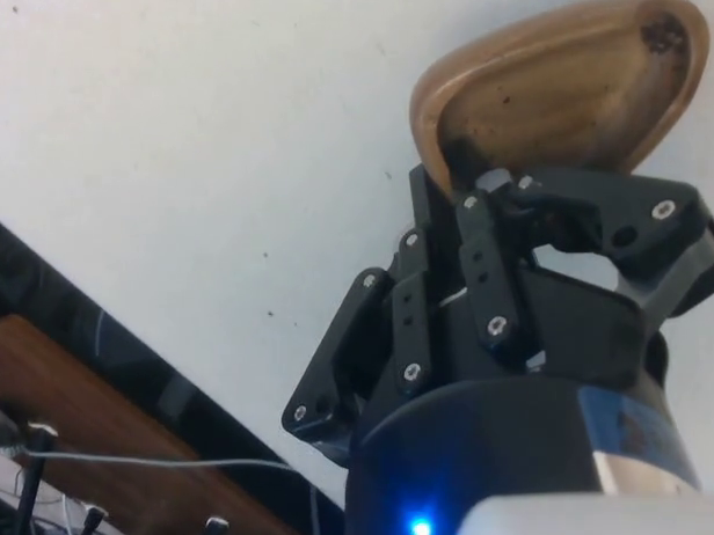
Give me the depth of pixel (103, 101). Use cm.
About 39cm.
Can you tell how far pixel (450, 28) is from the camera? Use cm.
About 29cm.
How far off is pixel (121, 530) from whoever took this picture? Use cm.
About 115cm.
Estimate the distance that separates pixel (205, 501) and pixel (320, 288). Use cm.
About 57cm.
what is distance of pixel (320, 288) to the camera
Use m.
About 0.45m.
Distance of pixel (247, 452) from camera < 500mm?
No.
